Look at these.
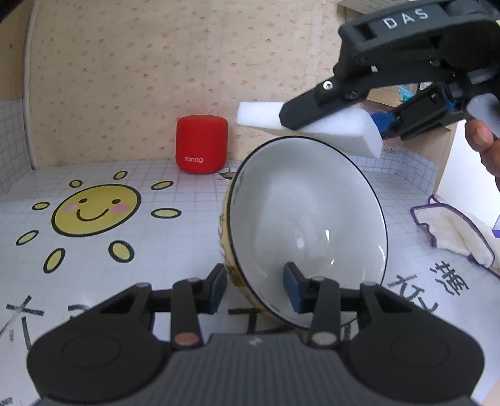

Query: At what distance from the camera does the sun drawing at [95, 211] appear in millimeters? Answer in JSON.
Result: {"value_mm": 216}
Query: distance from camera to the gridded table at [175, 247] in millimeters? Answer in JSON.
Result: {"value_mm": 189}
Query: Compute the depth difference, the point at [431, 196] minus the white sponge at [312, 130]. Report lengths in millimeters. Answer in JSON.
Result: {"value_mm": 212}
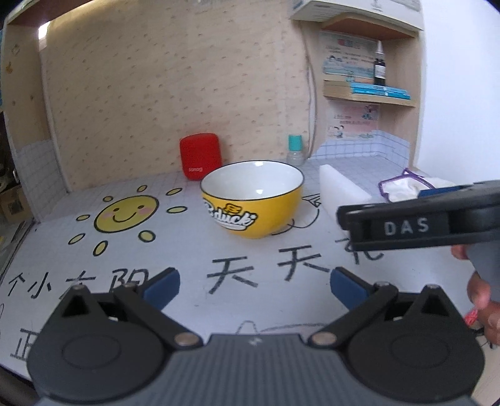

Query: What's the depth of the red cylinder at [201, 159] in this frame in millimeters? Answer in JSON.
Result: {"value_mm": 396}
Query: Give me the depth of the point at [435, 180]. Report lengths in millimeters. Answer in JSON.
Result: {"value_mm": 341}
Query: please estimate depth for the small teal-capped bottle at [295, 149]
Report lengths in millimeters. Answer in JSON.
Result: {"value_mm": 442}
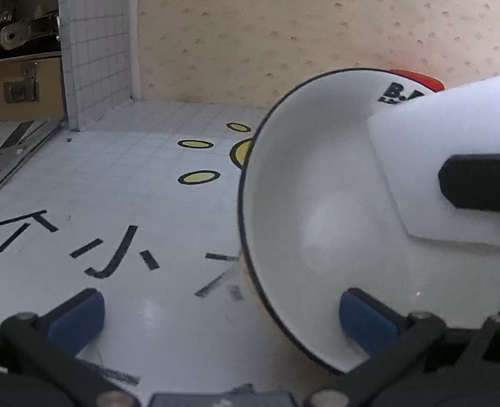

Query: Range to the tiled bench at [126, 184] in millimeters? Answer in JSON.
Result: {"value_mm": 252}
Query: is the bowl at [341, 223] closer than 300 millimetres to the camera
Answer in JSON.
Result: {"value": true}
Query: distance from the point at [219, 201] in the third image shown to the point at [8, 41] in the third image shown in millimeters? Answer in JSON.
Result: {"value_mm": 281}
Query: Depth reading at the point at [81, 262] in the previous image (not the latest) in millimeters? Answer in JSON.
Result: {"value_mm": 229}
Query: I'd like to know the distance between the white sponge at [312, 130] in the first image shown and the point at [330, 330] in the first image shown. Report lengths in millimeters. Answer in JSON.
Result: {"value_mm": 100}
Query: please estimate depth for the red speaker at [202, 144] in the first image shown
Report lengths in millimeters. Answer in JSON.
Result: {"value_mm": 298}
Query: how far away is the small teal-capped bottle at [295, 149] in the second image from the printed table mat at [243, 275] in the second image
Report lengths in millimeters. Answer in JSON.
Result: {"value_mm": 307}
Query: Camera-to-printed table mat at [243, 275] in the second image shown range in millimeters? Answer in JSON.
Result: {"value_mm": 215}
